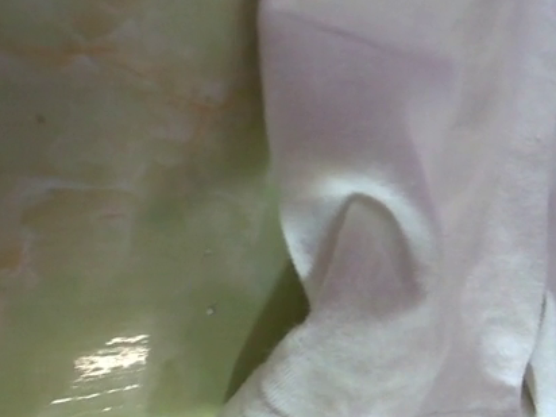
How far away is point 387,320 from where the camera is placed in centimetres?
11.5

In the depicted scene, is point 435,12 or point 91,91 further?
point 435,12

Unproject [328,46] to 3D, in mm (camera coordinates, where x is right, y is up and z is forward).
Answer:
(11, 34, 115)

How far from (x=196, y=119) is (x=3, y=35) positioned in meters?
0.037

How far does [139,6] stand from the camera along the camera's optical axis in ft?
0.325

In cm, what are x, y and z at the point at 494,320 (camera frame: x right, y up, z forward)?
(6.8, -3.5, 16.5)

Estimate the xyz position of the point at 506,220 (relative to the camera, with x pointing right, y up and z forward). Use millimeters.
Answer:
(70, -4, 164)

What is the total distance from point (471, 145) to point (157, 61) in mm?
92

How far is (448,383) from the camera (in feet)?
0.521

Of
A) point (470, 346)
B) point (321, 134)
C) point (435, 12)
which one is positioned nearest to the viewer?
point (321, 134)

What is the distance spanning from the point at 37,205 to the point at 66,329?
25 mm

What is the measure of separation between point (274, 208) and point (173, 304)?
3.2 centimetres

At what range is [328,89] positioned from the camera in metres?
0.114

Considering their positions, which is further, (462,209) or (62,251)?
(462,209)

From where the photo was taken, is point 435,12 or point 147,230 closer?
point 147,230

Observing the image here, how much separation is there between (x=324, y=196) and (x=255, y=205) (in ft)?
0.055

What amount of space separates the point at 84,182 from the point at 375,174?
0.059m

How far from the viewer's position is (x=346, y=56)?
4.63 inches

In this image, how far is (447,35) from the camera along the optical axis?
0.456 feet

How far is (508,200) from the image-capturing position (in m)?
0.164

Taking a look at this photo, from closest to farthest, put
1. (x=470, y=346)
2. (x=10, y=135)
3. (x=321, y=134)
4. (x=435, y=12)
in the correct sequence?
(x=10, y=135), (x=321, y=134), (x=435, y=12), (x=470, y=346)

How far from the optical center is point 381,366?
0.117 meters

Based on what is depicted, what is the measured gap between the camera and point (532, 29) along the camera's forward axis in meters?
0.162
